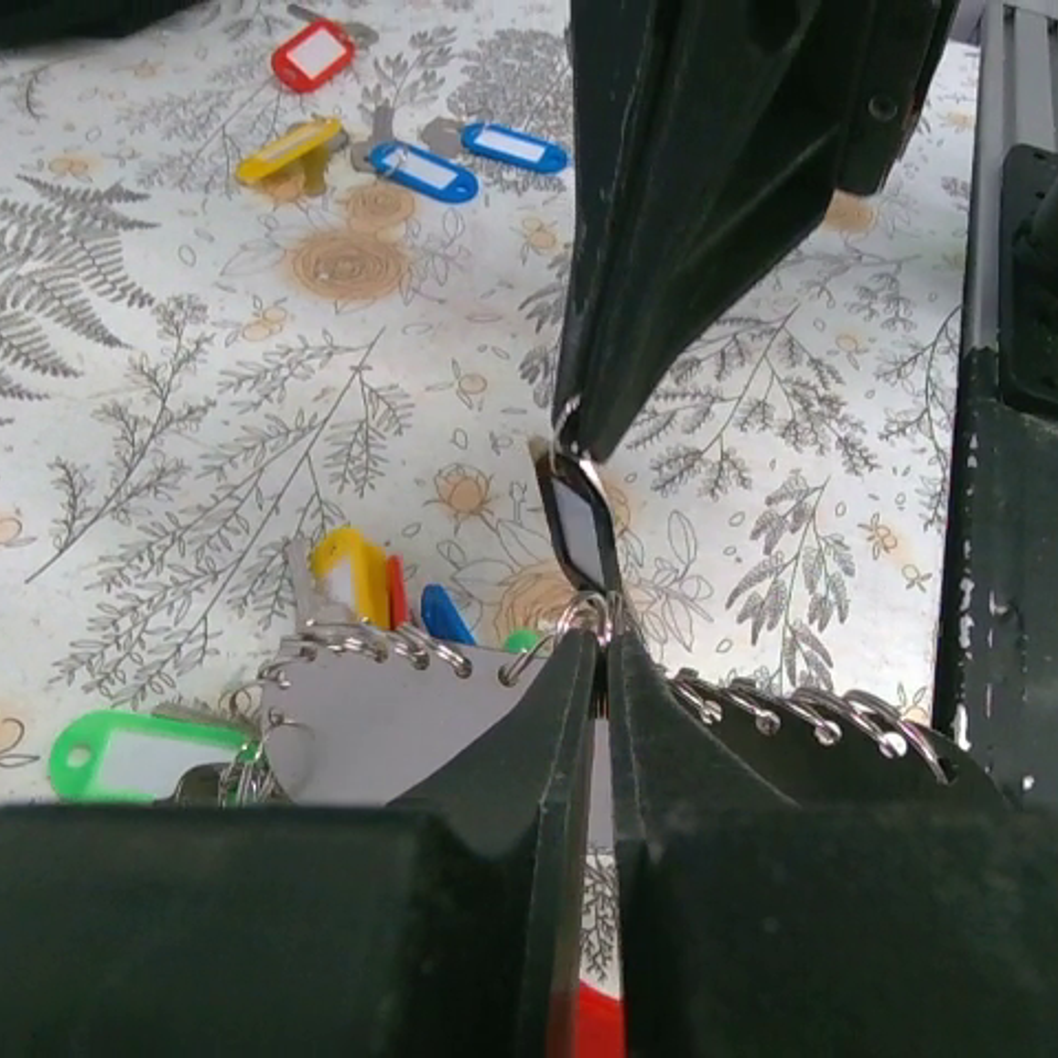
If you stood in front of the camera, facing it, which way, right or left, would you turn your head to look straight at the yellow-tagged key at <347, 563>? Right
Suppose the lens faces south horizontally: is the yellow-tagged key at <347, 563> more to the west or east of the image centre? East
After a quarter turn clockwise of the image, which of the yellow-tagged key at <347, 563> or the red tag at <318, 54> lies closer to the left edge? The yellow-tagged key
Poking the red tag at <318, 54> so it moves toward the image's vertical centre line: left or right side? Left
